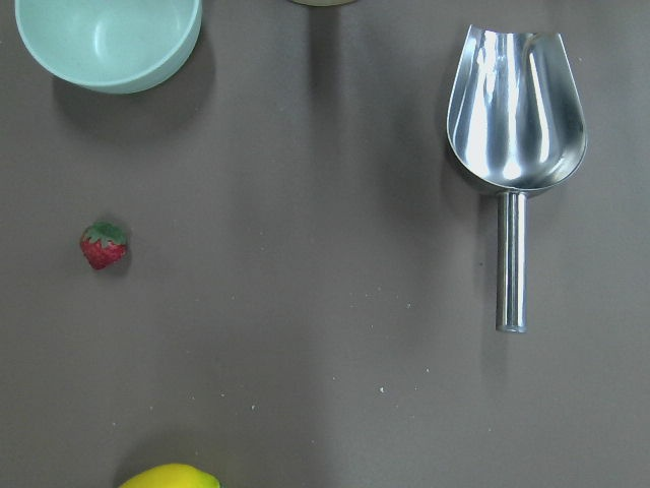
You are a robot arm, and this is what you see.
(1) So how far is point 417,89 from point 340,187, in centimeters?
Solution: Around 10.0 cm
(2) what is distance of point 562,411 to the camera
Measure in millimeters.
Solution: Around 343 mm
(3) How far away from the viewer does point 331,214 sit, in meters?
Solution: Around 0.366 m
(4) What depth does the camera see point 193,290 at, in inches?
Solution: Around 14.3 in
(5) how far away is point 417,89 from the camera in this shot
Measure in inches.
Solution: Around 14.7 in
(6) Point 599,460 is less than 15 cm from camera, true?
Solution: No
